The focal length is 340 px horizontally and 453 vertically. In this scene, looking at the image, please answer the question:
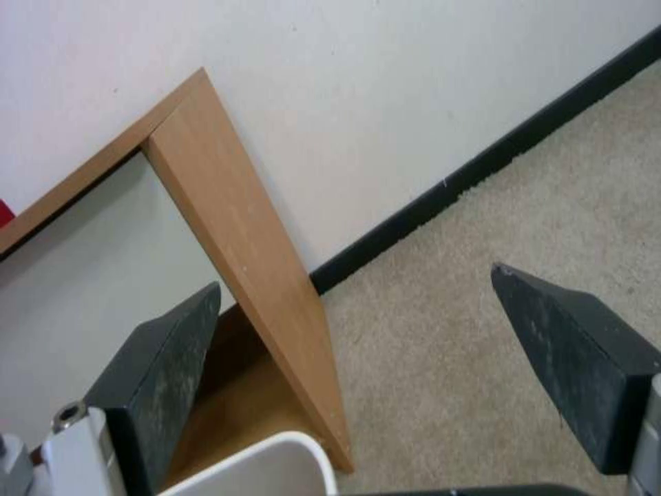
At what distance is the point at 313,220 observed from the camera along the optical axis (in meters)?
0.708

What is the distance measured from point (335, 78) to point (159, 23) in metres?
0.302

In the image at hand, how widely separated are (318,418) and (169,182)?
0.915 ft

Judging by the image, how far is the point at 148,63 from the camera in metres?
0.559

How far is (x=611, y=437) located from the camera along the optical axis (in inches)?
2.85

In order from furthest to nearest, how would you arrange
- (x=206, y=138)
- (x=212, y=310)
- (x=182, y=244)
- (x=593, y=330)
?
1. (x=206, y=138)
2. (x=182, y=244)
3. (x=212, y=310)
4. (x=593, y=330)

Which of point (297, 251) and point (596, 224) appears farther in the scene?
point (297, 251)

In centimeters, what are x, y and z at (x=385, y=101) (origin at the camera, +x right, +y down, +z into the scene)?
(10.7, -21.4, 64.8)

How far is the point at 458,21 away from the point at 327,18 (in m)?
0.248

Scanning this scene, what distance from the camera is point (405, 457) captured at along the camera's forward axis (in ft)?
1.507

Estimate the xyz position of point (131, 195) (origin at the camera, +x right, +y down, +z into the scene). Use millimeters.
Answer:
(-178, -35, 296)

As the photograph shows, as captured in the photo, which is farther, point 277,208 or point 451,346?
point 277,208

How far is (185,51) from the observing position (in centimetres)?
56.2

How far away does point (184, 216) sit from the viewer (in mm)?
311

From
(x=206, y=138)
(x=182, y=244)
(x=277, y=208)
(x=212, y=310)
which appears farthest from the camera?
(x=277, y=208)

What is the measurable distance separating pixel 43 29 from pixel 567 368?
729mm

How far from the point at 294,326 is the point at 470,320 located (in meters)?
0.287

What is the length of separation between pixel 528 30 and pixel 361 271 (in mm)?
490

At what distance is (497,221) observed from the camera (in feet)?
2.128

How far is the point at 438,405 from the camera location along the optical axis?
48.2 cm

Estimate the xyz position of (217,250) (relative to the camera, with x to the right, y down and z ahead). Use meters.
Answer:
(-0.111, 0.001, 0.330)

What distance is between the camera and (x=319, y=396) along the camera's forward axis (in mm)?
457

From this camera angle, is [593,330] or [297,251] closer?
[593,330]
